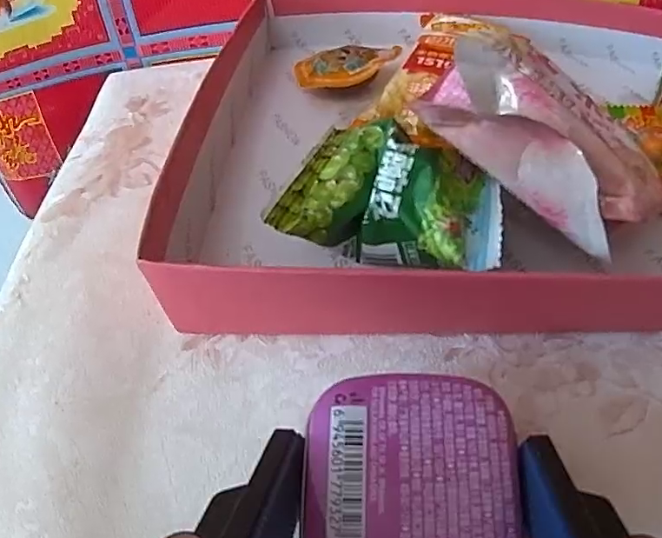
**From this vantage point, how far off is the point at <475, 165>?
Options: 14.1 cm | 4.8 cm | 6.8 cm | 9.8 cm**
14.1 cm

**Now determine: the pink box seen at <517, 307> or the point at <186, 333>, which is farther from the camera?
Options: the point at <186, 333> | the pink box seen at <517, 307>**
the point at <186, 333>

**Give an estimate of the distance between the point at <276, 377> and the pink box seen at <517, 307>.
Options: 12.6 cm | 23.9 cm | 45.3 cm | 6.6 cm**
6.6 cm

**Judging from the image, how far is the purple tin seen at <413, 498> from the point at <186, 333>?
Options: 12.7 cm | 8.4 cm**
8.4 cm

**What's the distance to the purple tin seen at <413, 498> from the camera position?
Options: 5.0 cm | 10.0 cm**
10.0 cm

